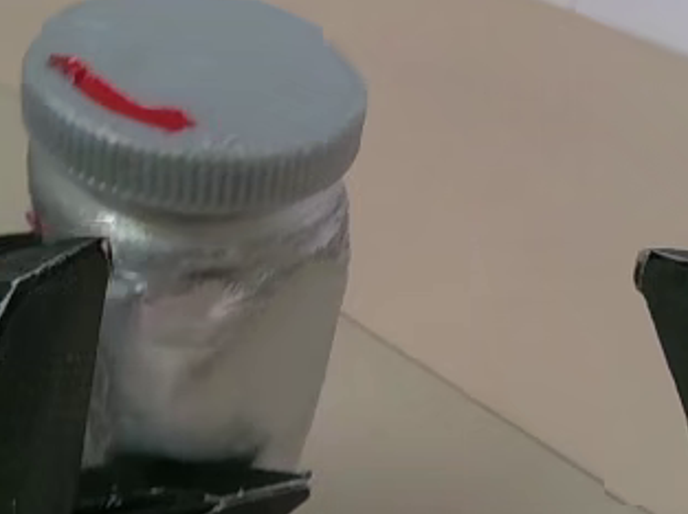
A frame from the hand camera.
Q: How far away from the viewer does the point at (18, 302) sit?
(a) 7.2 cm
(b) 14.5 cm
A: (a) 7.2 cm
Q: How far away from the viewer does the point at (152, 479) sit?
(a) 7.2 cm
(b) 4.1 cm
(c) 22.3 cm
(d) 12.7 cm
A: (d) 12.7 cm
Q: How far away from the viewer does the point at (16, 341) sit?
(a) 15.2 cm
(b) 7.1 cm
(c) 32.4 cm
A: (b) 7.1 cm
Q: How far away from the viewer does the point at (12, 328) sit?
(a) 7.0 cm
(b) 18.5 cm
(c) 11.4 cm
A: (a) 7.0 cm
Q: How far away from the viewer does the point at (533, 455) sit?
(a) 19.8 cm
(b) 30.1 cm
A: (b) 30.1 cm
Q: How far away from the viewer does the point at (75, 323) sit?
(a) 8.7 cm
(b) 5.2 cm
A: (a) 8.7 cm
